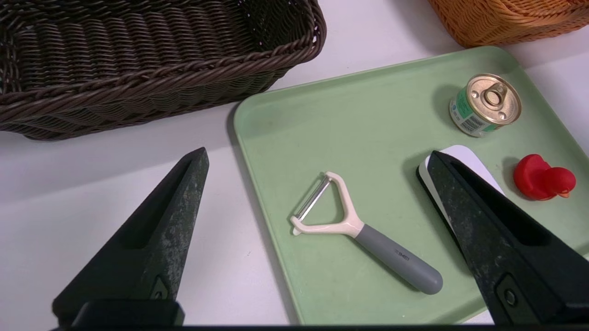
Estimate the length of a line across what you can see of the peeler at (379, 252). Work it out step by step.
True size: about 13.6 cm
Edges: (308, 198), (432, 293)
Size in pixels = sqrt((432 - 308)^2 + (293 - 198)^2) = 156 px
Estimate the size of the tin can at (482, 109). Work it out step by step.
True size: about 7.5 cm
Edges: (461, 131), (509, 83)
Size in pixels = sqrt((509 - 461)^2 + (131 - 83)^2) = 68 px
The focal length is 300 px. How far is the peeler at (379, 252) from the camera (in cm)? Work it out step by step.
Depth = focal length * true size / size in pixels = 300 * 13.6 / 156 = 26.2 cm
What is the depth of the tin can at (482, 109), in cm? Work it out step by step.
Depth = focal length * true size / size in pixels = 300 * 7.5 / 68 = 33.1 cm
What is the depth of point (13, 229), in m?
0.242
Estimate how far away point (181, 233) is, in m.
0.092
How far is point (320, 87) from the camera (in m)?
0.334
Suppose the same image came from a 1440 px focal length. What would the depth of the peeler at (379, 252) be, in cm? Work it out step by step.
Depth = focal length * true size / size in pixels = 1440 * 13.6 / 156 = 125.5 cm
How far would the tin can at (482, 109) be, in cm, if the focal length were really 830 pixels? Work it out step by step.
Depth = focal length * true size / size in pixels = 830 * 7.5 / 68 = 91.5 cm
